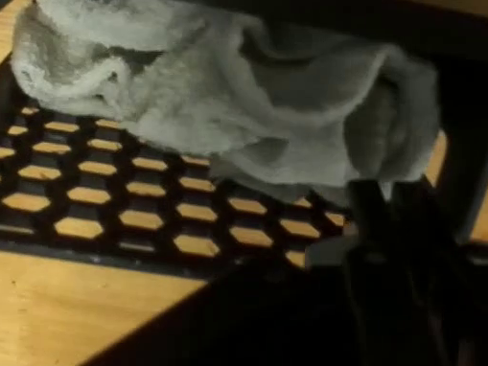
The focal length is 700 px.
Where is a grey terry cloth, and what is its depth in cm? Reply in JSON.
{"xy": [290, 101], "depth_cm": 18.2}
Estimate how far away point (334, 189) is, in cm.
19.8
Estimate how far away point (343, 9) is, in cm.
15.5
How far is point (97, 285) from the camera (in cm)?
33.0
